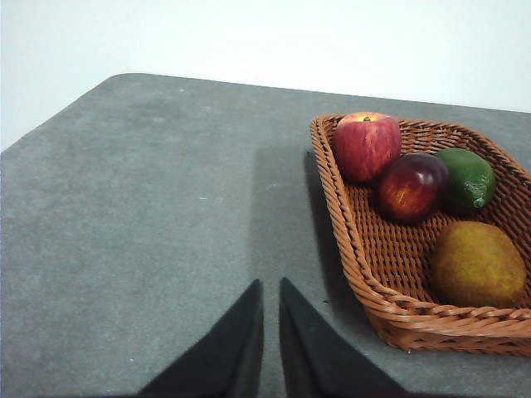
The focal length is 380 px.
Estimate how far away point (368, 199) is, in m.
0.377
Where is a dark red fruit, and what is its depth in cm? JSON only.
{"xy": [412, 186], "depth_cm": 32.0}
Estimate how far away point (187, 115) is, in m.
0.549
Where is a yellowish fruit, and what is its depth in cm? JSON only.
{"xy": [477, 264], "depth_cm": 24.6}
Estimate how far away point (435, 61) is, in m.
0.683
